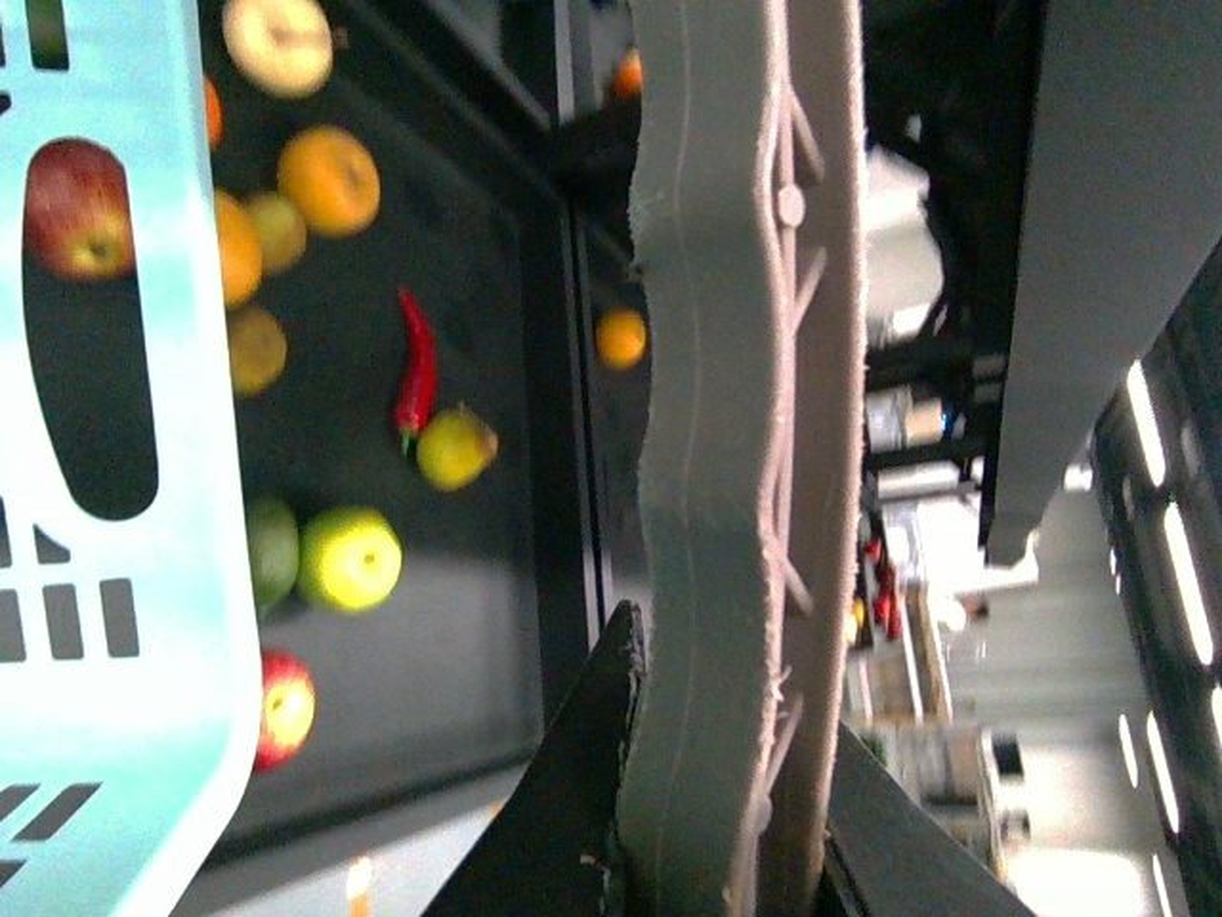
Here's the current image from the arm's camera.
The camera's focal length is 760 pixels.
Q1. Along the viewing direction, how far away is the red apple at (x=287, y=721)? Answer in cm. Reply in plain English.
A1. Looking through the camera, the red apple at (x=287, y=721) is about 48.5cm away.

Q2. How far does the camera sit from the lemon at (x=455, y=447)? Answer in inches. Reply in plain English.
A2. From the viewpoint of this photo, the lemon at (x=455, y=447) is 29.8in away.

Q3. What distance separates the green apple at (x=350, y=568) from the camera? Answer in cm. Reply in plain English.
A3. From the lens, the green apple at (x=350, y=568) is about 57.1cm away.

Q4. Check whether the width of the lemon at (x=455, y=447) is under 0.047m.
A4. Nope

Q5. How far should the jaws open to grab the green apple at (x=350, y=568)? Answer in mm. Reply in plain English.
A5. The green apple at (x=350, y=568) has a width of 76mm.

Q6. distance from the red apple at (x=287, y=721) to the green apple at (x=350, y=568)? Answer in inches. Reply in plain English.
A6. The direct distance between the red apple at (x=287, y=721) and the green apple at (x=350, y=568) works out to 4.8in.

